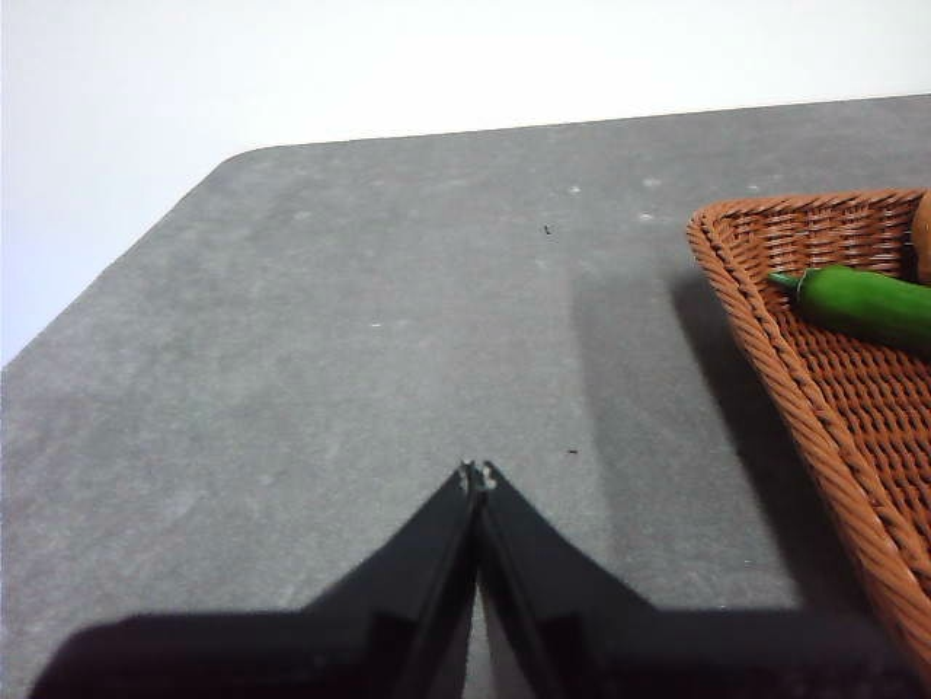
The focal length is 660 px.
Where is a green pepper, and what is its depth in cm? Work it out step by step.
Position in the image: (874, 306)
Edge pixels: (844, 332), (862, 271)
Apparent size = √((862 − 844)² + (332 − 271)²) = 64 px
Physical size ≈ 3.1 cm
Distance = focal length × physical size / apparent size = 660 × 3.1 / 64 = 32.0 cm
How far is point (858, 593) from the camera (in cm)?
23.1
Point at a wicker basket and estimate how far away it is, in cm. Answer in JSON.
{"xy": [851, 399], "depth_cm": 29.8}
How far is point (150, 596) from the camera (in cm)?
25.6
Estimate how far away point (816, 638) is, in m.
0.05
